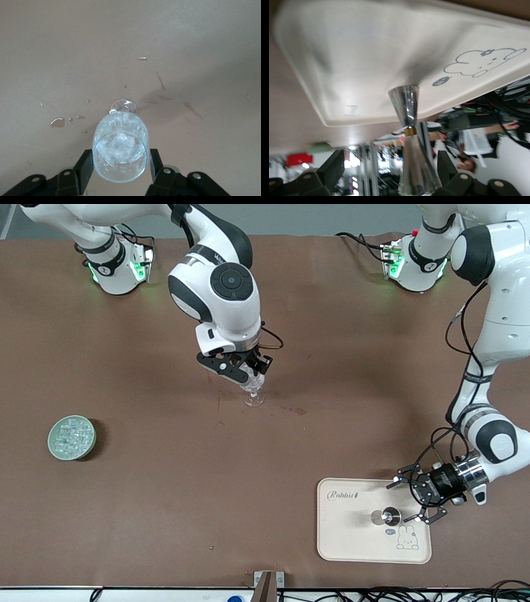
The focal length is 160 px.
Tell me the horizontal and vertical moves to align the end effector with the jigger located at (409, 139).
right by 0.021 metres / up by 0.015 metres
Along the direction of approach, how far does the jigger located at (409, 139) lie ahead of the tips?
about 0.019 metres
